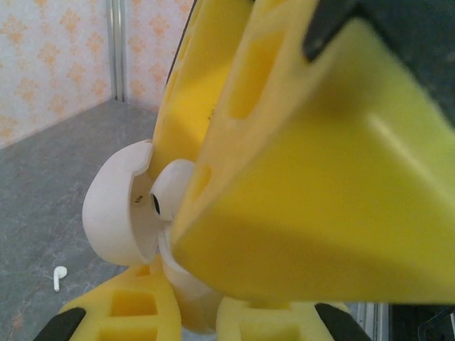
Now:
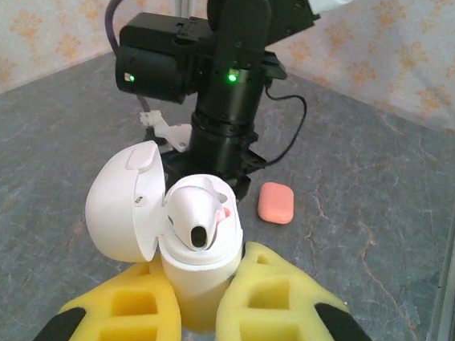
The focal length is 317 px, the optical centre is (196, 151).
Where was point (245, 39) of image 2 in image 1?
moved
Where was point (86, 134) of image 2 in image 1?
[24, 216]
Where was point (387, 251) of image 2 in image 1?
hidden
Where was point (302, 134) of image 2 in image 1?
hidden
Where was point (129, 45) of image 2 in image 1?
moved
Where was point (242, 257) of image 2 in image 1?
moved
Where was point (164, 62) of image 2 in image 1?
moved
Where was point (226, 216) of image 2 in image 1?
moved
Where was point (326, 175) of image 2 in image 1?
hidden
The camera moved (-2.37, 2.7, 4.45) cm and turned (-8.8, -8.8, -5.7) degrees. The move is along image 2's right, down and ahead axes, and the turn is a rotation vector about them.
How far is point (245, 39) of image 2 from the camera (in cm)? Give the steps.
Same point in image 1: it moved, so can't triangulate
Depth by eye ~ 21.1 cm
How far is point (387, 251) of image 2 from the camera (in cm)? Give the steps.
Same point in image 1: hidden, so can't triangulate
Depth by eye ~ 38.2 cm
